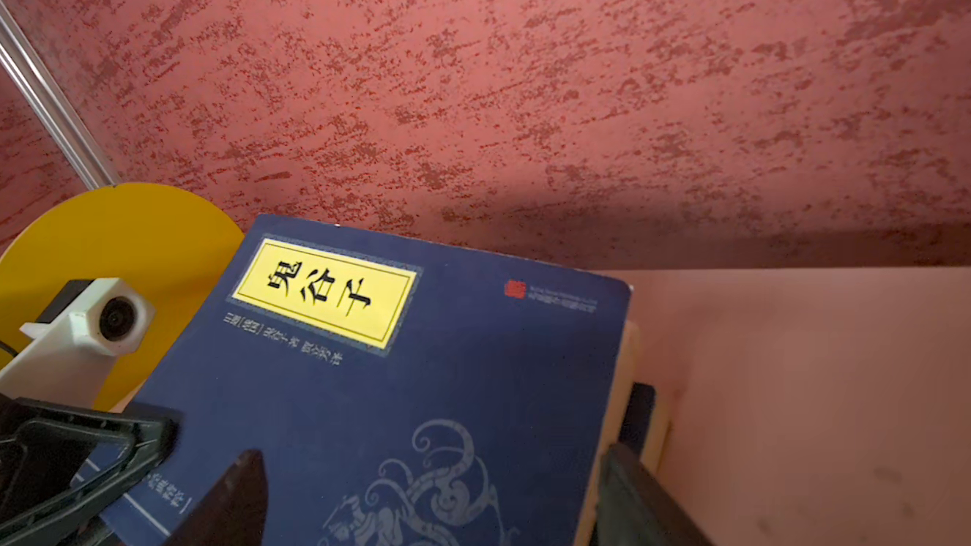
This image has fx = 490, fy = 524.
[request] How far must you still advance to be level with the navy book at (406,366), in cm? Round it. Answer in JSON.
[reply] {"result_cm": 6}
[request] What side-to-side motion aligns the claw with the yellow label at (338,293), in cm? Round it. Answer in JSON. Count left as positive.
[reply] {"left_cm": 3}
